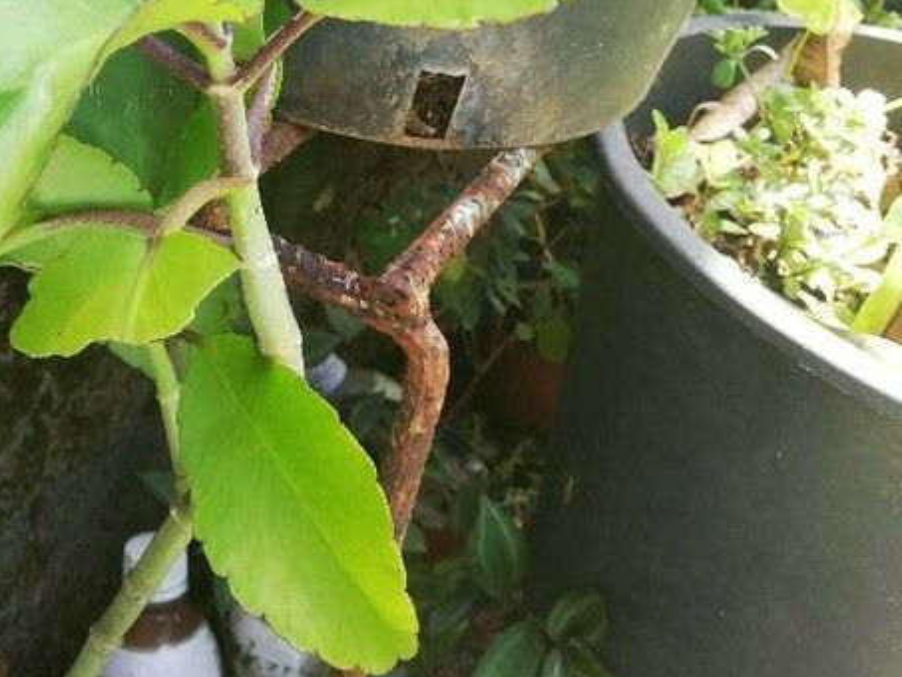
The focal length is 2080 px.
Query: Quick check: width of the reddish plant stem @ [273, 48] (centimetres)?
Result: 0.6 centimeters
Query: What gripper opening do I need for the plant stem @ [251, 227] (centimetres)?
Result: 1.0 centimeters
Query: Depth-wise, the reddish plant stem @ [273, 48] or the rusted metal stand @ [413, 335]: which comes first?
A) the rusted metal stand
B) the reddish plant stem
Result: B
